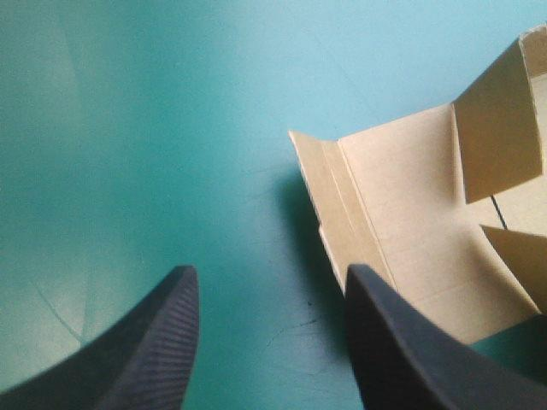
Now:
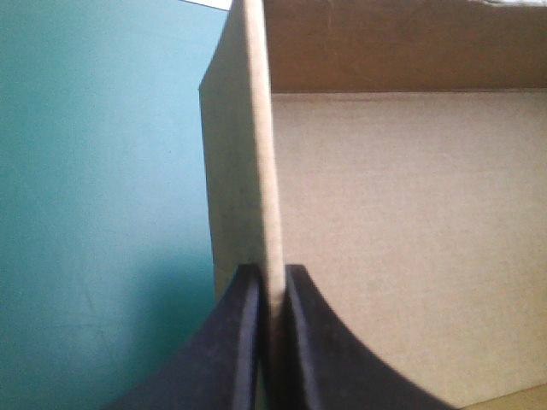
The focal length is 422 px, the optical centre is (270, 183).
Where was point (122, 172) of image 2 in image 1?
[402, 13]
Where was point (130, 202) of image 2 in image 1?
[414, 39]
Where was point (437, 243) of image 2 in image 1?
out of view
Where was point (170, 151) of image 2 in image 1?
out of view
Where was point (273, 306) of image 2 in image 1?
moved
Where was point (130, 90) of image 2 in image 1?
out of view
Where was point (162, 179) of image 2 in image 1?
[439, 16]
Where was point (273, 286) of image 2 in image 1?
moved
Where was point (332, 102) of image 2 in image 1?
out of view
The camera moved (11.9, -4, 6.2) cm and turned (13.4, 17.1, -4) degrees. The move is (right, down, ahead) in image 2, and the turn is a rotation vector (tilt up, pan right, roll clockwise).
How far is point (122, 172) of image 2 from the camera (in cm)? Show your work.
Same point in image 1: (402, 13)
Lens distortion: small
With the camera's turn undone = (402, 13) rotated by (-13.4, -17.1, 4) degrees = (275, 130)
Parallax in x = 275 - 122 = 153 px
Pixels from centre = 275 - 270 = 5 px
Depth = (focal length · move right - pixels from centre · move ahead) / parallax = (422 · 11.9 - 5 · 6.2) / 153 = (5021.8 - 31) / 153 = 4990.8 / 153 = 32.6 cm
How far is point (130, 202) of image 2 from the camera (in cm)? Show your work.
Same point in image 1: (414, 39)
Lens distortion: small
With the camera's turn undone = (414, 39) rotated by (-13.4, -17.1, 4) degrees = (284, 153)
Parallax in x = 284 - 130 = 154 px
Pixels from centre = 284 - 270 = 14 px
Depth = (focal length · move right - pixels from centre · move ahead) / parallax = (422 · 11.9 - 14 · 6.2) / 154 = (5021.8 - 86.8) / 154 = 4935 / 154 = 32.0 cm
